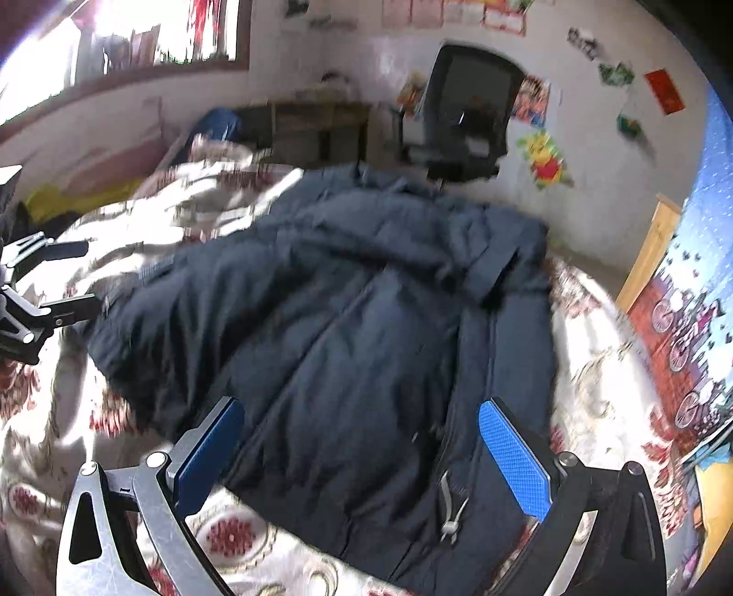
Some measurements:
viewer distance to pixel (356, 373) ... 216 millimetres
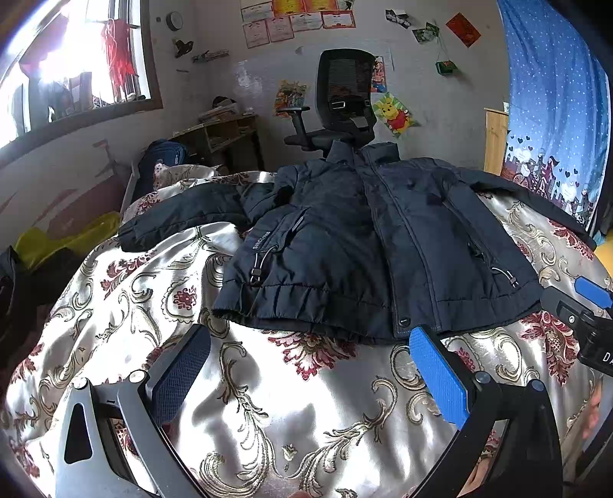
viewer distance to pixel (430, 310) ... 255 millimetres
